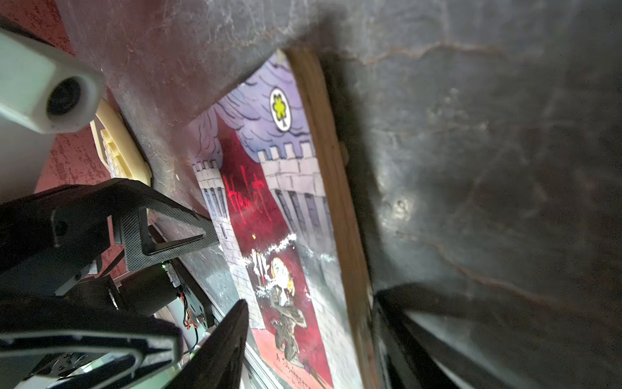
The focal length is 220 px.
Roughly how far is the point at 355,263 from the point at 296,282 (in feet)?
0.131

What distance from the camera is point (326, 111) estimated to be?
73mm

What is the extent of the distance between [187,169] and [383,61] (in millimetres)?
176

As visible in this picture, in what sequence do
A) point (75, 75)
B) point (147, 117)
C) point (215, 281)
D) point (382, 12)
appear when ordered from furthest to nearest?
point (215, 281) → point (147, 117) → point (75, 75) → point (382, 12)

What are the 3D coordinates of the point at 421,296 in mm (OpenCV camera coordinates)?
(41, 36, 79)

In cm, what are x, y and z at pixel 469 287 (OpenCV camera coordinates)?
(5.0, 2.8, 6.7)

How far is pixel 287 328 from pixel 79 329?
99 millimetres

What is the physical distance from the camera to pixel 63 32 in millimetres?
367

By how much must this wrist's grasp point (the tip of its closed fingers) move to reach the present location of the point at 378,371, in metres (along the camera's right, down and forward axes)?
(0.033, 0.025, 0.002)

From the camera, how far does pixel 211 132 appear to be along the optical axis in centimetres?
12.5

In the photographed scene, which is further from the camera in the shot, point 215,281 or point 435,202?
point 215,281

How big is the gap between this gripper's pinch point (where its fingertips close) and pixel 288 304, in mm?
36

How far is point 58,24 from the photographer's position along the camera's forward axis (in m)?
0.360

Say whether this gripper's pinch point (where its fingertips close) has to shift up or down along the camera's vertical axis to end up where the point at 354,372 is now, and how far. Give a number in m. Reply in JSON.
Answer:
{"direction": "down", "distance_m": 0.026}

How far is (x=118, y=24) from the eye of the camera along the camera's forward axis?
18.7 centimetres

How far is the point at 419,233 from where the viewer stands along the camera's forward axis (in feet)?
0.235

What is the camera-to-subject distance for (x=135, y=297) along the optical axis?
0.287m

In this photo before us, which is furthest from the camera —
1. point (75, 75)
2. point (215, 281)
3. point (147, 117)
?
point (215, 281)

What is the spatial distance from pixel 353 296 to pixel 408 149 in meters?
0.057

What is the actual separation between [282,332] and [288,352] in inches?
0.68

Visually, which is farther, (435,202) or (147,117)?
(147,117)

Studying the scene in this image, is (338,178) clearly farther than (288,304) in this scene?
No

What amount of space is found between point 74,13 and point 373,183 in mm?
421

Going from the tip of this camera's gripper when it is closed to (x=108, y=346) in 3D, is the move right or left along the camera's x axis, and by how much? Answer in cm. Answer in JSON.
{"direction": "left", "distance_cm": 7.1}

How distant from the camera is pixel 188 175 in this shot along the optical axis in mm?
192

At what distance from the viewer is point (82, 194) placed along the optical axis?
13.6 centimetres

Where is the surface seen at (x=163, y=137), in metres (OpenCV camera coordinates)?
(-0.134, -0.045, 0.203)
